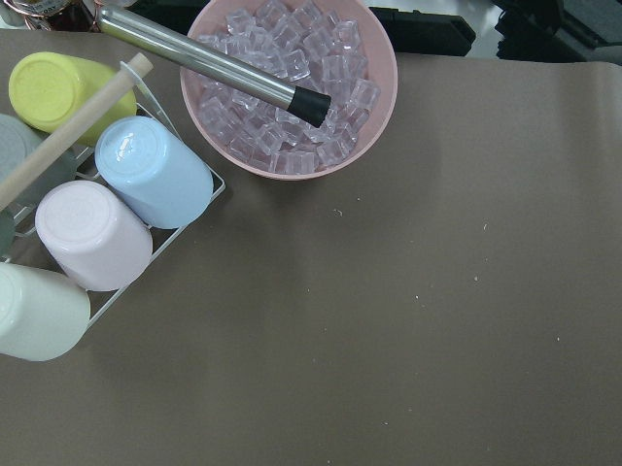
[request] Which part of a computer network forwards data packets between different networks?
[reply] A router
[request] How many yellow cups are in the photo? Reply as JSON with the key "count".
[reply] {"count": 1}
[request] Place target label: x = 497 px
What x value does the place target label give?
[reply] The label gives an x value of 497 px.
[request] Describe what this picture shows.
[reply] A pink bowl of clear cubes with a metal rod across it sits near a wire rack of upturned pastel cups on a dark grey-brown surface.
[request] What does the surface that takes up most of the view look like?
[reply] It is a plain, dark grey-brown surface with a few small specks on it.
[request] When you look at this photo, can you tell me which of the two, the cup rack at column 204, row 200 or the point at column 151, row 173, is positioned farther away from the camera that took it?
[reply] the cup rack at column 204, row 200
